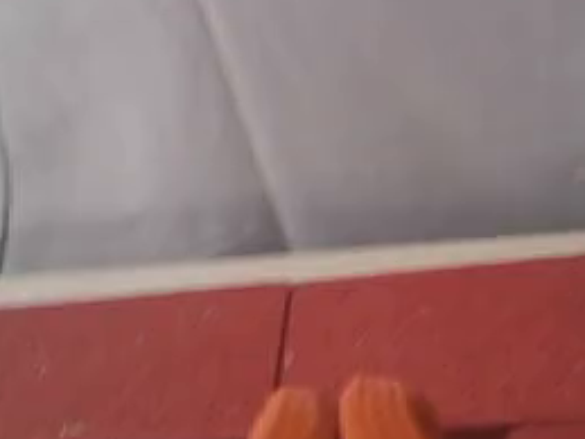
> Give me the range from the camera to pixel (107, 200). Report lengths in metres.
0.771
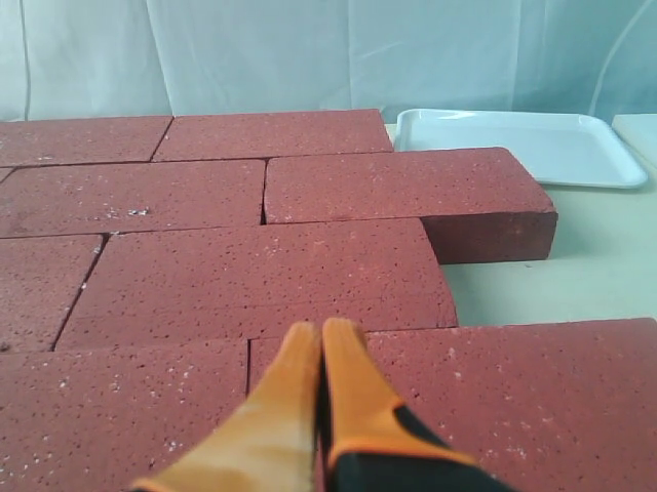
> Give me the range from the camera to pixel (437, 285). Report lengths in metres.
0.333
